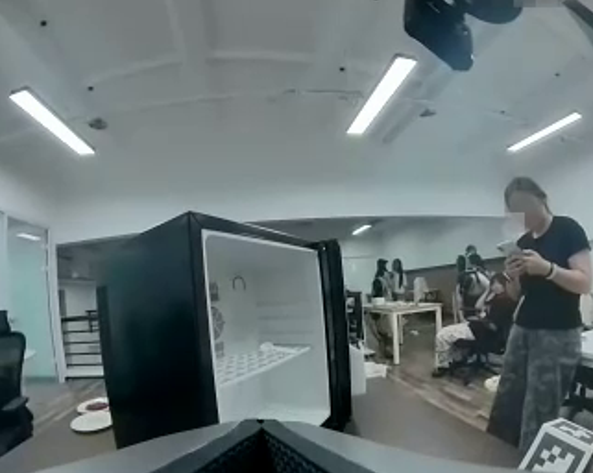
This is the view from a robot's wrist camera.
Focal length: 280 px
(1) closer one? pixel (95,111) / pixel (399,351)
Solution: pixel (95,111)
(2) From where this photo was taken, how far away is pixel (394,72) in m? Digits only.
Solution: 2.27
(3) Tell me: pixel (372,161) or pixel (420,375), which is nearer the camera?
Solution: pixel (420,375)
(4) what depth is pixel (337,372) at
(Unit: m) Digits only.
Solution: 0.65
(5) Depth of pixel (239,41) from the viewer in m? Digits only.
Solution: 2.73
